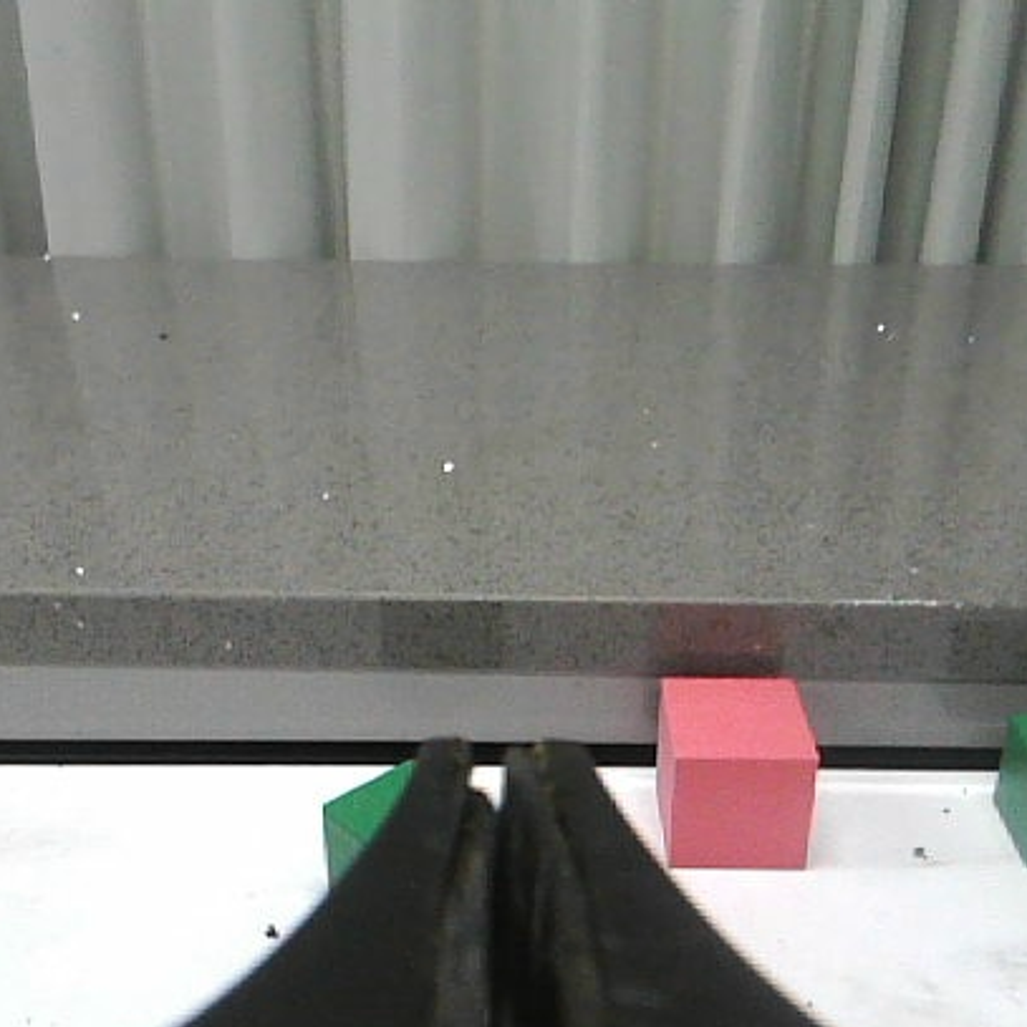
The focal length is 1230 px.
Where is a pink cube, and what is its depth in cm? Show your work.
Location: (735, 770)
Endpoints: (738, 677), (738, 866)
Span in pixels = 866 − 677 = 189 px
Real span ≈ 8.2 cm
Distance = focal length × real span / span in pixels = 1230 × 8.2 / 189 = 53.4 cm
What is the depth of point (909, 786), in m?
0.586
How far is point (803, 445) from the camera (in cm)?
72.2
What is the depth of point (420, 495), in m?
0.655
